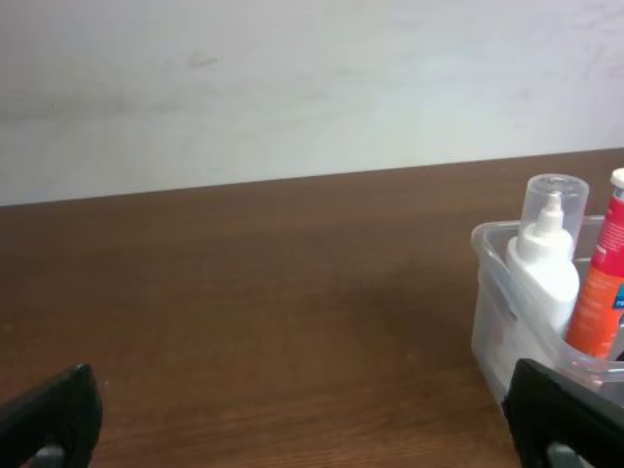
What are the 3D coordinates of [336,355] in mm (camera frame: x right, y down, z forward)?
(19, 93, 325)

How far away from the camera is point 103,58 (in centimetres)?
52.8

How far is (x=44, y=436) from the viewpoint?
2.96 inches

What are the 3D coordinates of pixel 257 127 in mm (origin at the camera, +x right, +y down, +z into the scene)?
(-77, -150, 592)

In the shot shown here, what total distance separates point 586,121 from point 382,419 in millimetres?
608

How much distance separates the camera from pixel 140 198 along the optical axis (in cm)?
59.0

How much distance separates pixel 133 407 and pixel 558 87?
67.7 cm

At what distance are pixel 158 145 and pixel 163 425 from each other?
0.41 m

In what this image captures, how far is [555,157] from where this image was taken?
0.66 m

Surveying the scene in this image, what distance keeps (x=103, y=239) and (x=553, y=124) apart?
657 mm

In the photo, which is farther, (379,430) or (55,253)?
(55,253)

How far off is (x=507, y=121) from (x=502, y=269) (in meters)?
0.46

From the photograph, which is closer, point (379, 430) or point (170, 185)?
point (379, 430)

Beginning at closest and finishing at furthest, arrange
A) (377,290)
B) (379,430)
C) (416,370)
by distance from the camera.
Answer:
(379,430) < (416,370) < (377,290)

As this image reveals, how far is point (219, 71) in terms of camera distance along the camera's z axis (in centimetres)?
55.2

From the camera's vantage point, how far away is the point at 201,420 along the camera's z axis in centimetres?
28.2

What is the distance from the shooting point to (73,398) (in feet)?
0.28

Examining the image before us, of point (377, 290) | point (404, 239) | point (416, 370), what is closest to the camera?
point (416, 370)

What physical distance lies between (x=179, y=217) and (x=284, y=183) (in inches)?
6.24

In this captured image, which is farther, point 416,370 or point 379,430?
point 416,370

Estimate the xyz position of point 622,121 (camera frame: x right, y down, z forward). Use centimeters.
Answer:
(48.5, -17.5, 65.9)

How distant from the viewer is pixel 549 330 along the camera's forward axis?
20.8cm

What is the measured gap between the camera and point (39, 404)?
0.07 metres
